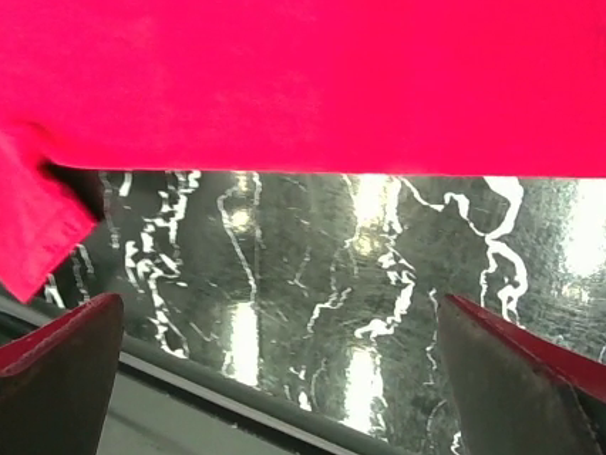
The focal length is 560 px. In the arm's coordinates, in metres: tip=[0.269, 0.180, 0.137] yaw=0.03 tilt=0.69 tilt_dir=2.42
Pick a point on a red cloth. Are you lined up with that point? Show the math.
Red cloth: pixel (394, 29)
Where the gripper would land if it went straight down: (427, 177)
Error right in the picture: about -0.018 m
Error up in the picture: about 0.062 m
Picture right, in the arm's axes = (cos(yaw), sin(yaw)) = (cos(0.03), sin(0.03)) = (1.000, 0.030)
Picture up, in the arm's axes = (-sin(yaw), cos(yaw)) = (-0.030, 1.000)
Move = error right * picture right + error up * picture up = -0.018 * (1.000, 0.030) + 0.062 * (-0.030, 1.000) = (-0.020, 0.061) m
Goal = tip + move = (0.269, 0.180) + (-0.020, 0.061) = (0.249, 0.241) m
Length of the move = sqrt((-0.020)^2 + 0.061^2) = 0.064 m
Lined up (within 0.02 m)? 0.064 >= 0.02, so no
